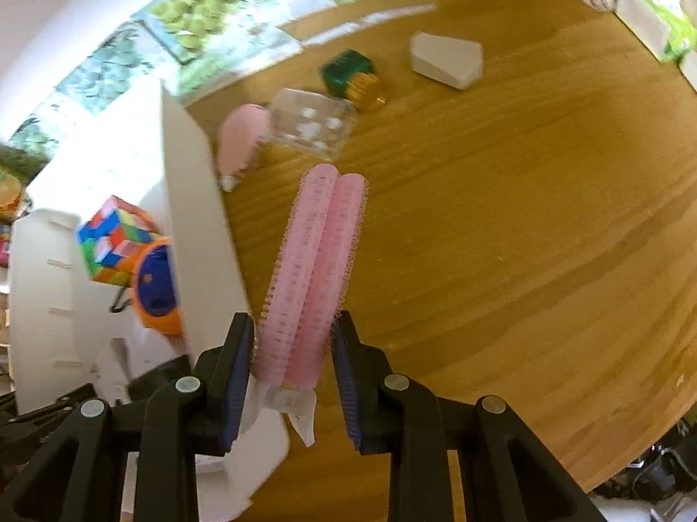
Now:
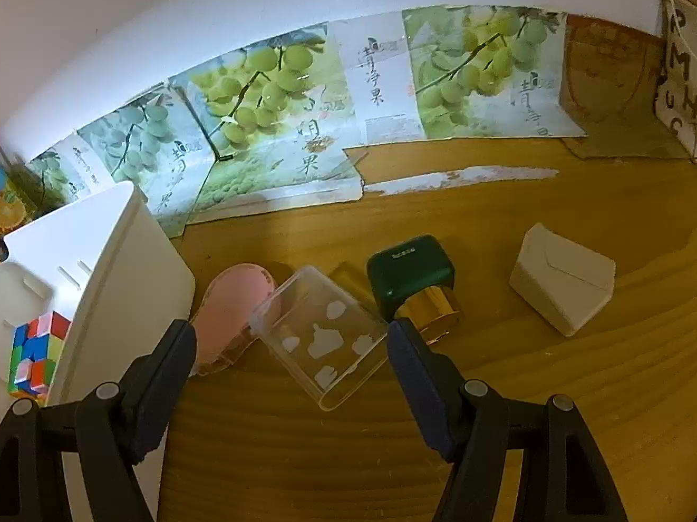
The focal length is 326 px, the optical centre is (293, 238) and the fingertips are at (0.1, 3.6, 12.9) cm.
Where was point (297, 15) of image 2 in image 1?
out of view
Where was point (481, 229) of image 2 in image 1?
[387, 46]
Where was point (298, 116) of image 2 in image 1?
[237, 14]
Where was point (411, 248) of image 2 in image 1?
[344, 58]
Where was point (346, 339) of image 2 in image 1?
[322, 124]
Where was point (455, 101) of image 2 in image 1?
out of view
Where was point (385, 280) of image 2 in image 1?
[332, 74]
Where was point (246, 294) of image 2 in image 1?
[249, 120]
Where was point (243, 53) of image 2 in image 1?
out of view
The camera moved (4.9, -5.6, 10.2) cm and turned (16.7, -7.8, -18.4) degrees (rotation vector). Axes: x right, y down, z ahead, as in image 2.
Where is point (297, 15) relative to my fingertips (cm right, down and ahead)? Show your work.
Same point in image 1: out of view, so can't triangulate
Estimated depth ≈ 22.0 cm
Right of the camera ≈ 0.4 cm
Down from the camera ≈ -18.1 cm
From the fingertips = (right, down, depth) - fingertips = (0.4, -18.1, 22.0) - (0.1, 3.6, 12.9) = (0.3, -21.7, 9.1) cm
If I closed now, would that point be between the fingertips? no
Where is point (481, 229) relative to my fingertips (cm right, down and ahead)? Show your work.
Same point in image 1: (387, 46)
Lens distortion: too large to triangulate
Estimated depth ≈ 18.4 cm
Right of the camera ≈ 12.0 cm
Down from the camera ≈ -0.5 cm
From the fingertips = (right, down, depth) - fingertips = (12.0, -0.5, 18.4) - (0.1, 3.6, 12.9) = (11.9, -4.1, 5.5) cm
If I closed now, would that point be between the fingertips? no
